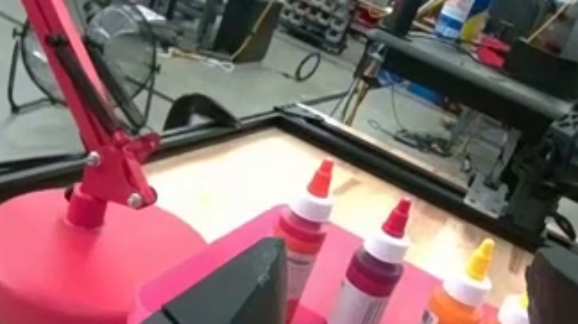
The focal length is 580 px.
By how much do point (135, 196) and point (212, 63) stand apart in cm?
340.3

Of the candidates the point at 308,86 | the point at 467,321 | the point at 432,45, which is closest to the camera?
the point at 467,321

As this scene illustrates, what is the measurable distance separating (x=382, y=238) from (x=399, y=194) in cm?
42.1

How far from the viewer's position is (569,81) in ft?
3.551

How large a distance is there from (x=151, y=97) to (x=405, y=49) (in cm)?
193.2

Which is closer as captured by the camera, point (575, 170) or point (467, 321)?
point (467, 321)

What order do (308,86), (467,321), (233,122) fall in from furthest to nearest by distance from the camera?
(308,86) > (233,122) > (467,321)

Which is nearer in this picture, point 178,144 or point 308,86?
point 178,144

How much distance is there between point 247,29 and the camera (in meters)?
3.817

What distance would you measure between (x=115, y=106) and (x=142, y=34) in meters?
2.741

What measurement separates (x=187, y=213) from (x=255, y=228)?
0.172 m

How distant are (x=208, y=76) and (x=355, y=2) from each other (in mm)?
1240

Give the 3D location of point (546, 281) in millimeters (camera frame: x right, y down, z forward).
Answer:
(43, 20, 92)

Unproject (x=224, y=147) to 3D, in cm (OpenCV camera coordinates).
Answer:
(-7.7, -1.8, 73.1)

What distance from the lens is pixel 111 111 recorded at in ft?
1.254

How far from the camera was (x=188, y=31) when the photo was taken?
12.476ft

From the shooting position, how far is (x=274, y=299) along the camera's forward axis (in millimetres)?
92

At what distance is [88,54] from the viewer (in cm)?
38.8

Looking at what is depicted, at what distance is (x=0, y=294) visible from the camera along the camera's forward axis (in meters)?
0.341

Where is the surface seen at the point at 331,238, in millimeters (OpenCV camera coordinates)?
(33, 58, 439)

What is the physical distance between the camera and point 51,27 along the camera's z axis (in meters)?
0.374

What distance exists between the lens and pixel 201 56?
3689mm

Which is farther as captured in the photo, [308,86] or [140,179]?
[308,86]
